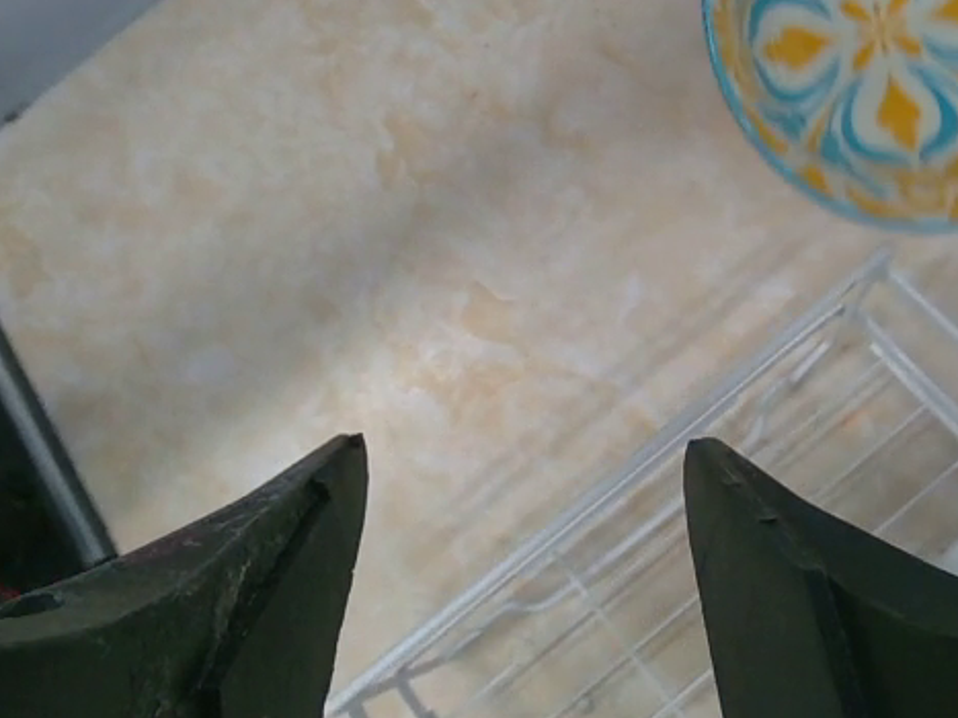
The yellow-and-teal patterned ceramic bowl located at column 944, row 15 is on the left or the right of the end effector?
(A) right (B) left
Answer: (A) right
Estimate how much forward motion is left before the fingertips draw even with the yellow-and-teal patterned ceramic bowl.
(A) 3.5in (B) 6.0in
Answer: (B) 6.0in
gap between jaw tips and the dish rack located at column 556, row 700?
(A) 21.3in (B) 11.0in
Answer: (B) 11.0in
